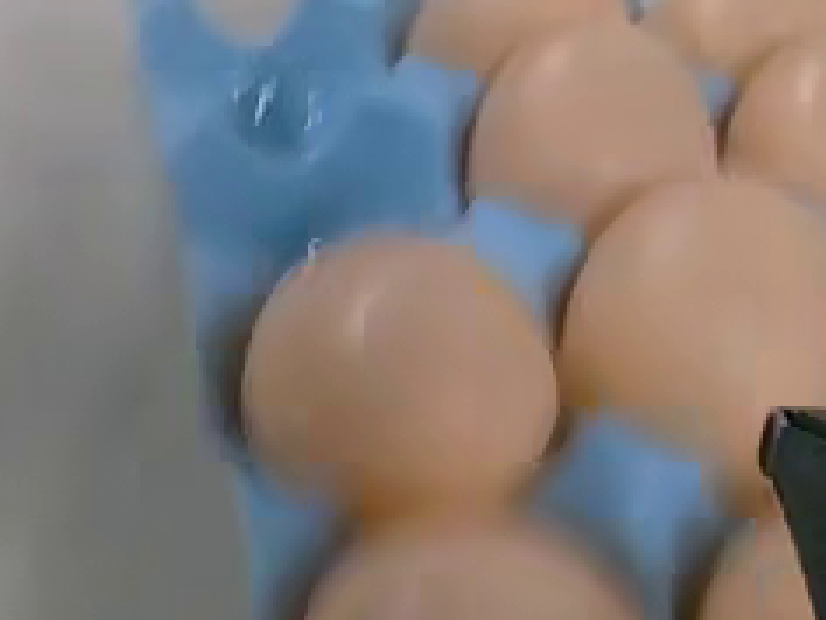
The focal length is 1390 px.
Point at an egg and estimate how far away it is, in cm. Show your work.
Pixel: (397, 359)
Edges: (243, 376), (554, 376)
Size in pixels = 554 - 243 = 311 px
Physical size ≈ 4.1 cm
Depth = focal length · physical size / size in pixels = 1390 · 4.1 / 311 = 18.3 cm
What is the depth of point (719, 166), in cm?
24.5
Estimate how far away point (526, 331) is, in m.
0.184
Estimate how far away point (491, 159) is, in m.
0.224
